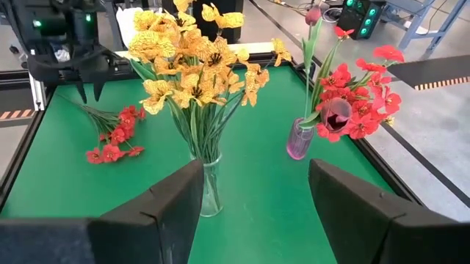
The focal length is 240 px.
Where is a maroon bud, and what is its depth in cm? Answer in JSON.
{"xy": [336, 110], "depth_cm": 26.0}
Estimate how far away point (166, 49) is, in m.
0.211
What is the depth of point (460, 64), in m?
2.716
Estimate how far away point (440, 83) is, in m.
2.422
